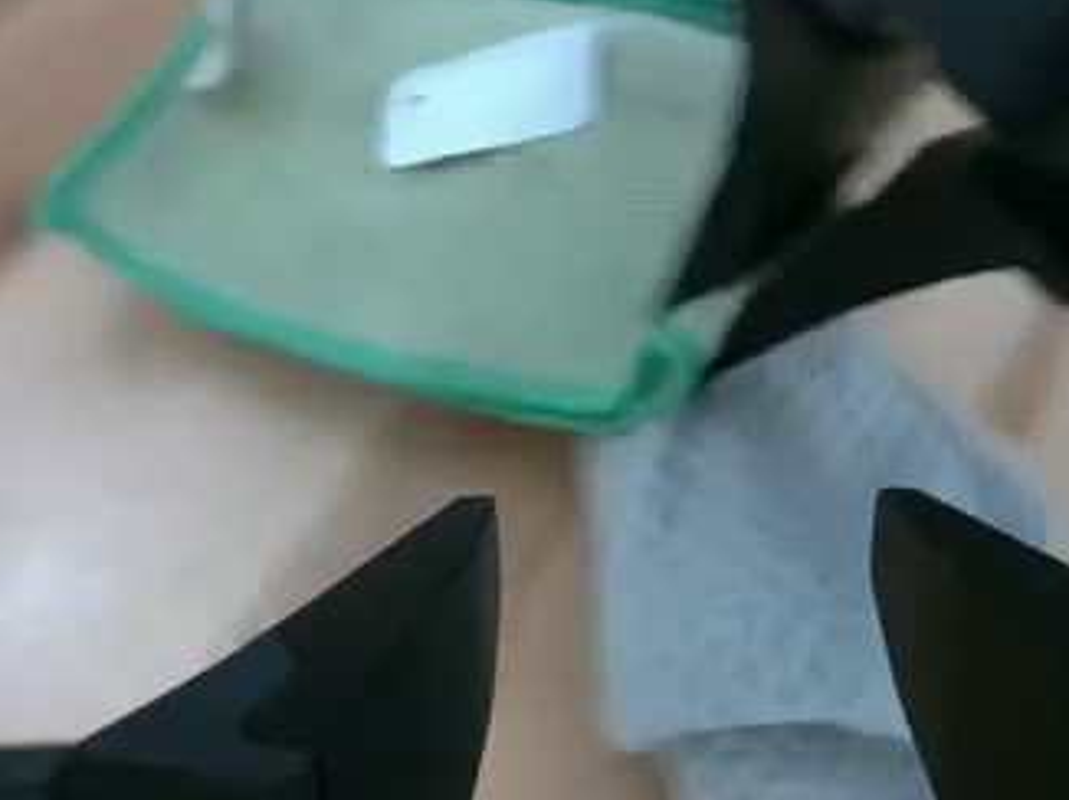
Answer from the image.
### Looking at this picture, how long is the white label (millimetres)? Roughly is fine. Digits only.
56

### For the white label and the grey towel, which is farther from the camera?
white label

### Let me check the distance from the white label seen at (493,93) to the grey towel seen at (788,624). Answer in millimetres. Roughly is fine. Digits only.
141

